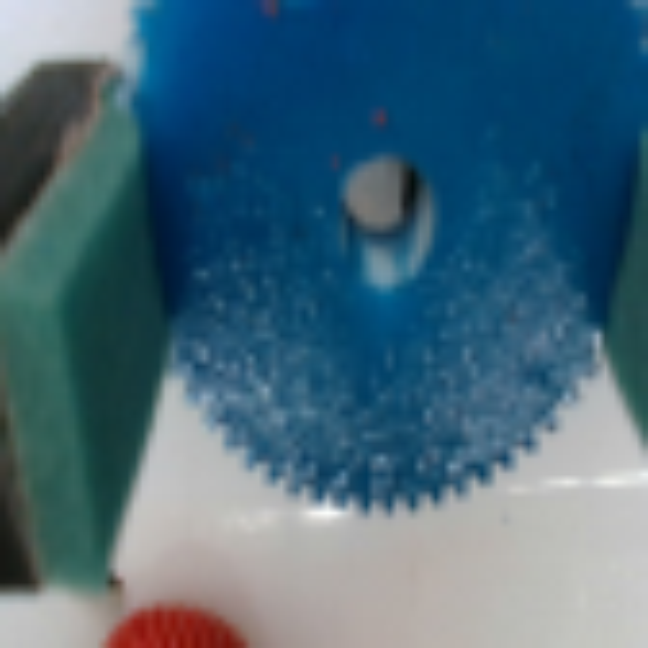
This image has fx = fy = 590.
Input: Work out how far the surface at <482, 605> is from the surface at <590, 628>.
a. 7 inches
b. 15 inches
c. 2 inches
d. 4 inches
Output: d.
Input: Tell me the distance from the viewpoint to the surface at <466, 605>.
a. 14 inches
b. 8 inches
Output: a.
Input: Estimate depth: the surface at <482, 605>.
a. 29 inches
b. 10 inches
c. 20 inches
d. 14 inches
Output: d.
Input: Find the real distance, not the image one, between the surface at <219, 590> and the surface at <636, 590>.
a. 8 inches
b. 12 inches
Output: b.
Input: What's the camera's distance to the surface at <590, 628>?
a. 29 inches
b. 15 inches
Output: b.
Input: How far is the surface at <520, 636> to the surface at <466, 605>?
a. 2 inches
b. 4 inches
Output: a.
